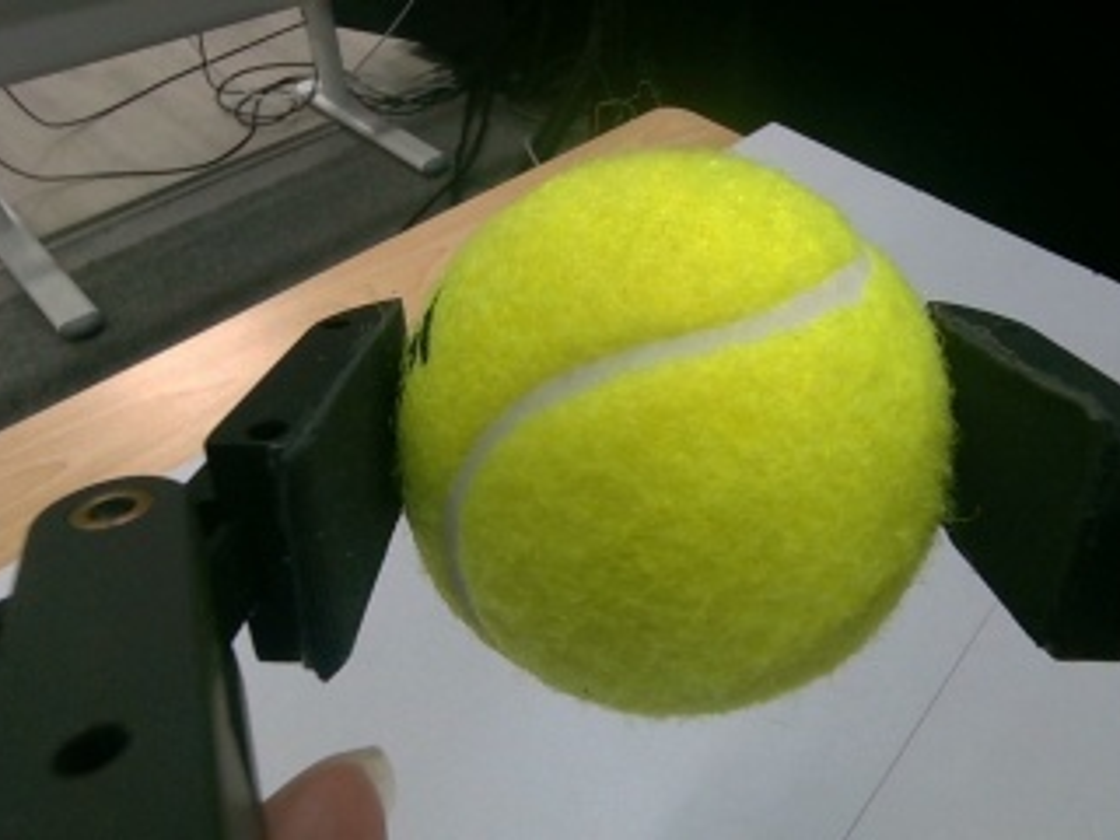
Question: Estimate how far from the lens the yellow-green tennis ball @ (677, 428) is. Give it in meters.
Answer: The camera is 0.077 meters from the yellow-green tennis ball @ (677, 428).

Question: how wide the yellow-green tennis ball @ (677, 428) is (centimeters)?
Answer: Looks like 6.7 centimeters.

